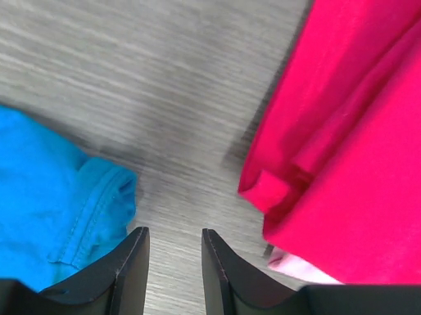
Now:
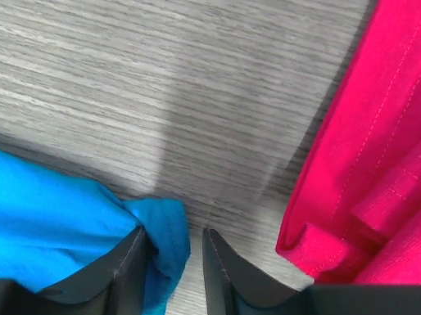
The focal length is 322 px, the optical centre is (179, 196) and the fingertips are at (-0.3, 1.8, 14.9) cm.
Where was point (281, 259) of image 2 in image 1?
[239, 203]
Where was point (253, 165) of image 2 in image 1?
[217, 134]
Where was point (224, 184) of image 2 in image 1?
[194, 148]
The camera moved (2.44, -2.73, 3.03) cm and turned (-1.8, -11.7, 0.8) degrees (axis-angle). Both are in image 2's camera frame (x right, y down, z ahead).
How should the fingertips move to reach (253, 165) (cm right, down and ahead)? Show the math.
Same point in image 1: (217, 134)
Lens distortion: small
Without the rotation = (217, 134) rotated by (1.8, 11.7, -0.8) degrees = (286, 119)
Parallax in y = 119 − 165 = -46 px
Pixels from centre = 119 − 196 = -77 px
Depth = (focal length × move down − pixels from centre × move ahead) ÷ parallax = (322 × (-2.73) − (-77) × 3.03) ÷ (-46) = (-879.06 − (-233.31)) ÷ (-46) = -645.75 ÷ (-46) = 14.0 cm
Right of the camera = (x − centre x) × depth ÷ focal length = (253 − 179) × 14.0 ÷ 322 = 3.2 cm
Down from the camera = (y − centre y) × depth ÷ focal length = (165 − 196) × 14.0 ÷ 322 = -1.3 cm
From the fingertips = (right, down, depth) − fingertips = (3.2, -1.3, 14.0) − (-0.3, 1.8, 14.9) = (3.5, -3.1, -0.9) cm
Would the fingertips close on that exact spot? no
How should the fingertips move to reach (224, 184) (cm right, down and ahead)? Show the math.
Same point in image 1: (194, 148)
Lens distortion: small
Without the rotation = (194, 148) rotated by (1.8, 11.7, -0.8) degrees = (261, 135)
Parallax in y = 135 − 184 = -49 px
Pixels from centre = 135 − 196 = -61 px
Depth = (focal length × move down − pixels from centre × move ahead) ÷ parallax = (322 × (-2.73) − (-61) × 3.03) ÷ (-49) = (-879.06 − (-184.83)) ÷ (-49) = -694.23 ÷ (-49) = 14.2 cm
Right of the camera = (x − centre x) × depth ÷ focal length = (224 − 179) × 14.2 ÷ 322 = 2.0 cm
Down from the camera = (y − centre y) × depth ÷ focal length = (184 − 196) × 14.2 ÷ 322 = -0.5 cm
From the fingertips = (right, down, depth) − fingertips = (2.0, -0.5, 14.2) − (-0.3, 1.8, 14.9) = (2.3, -2.3, -0.7) cm
Would the fingertips close on that exact spot? no
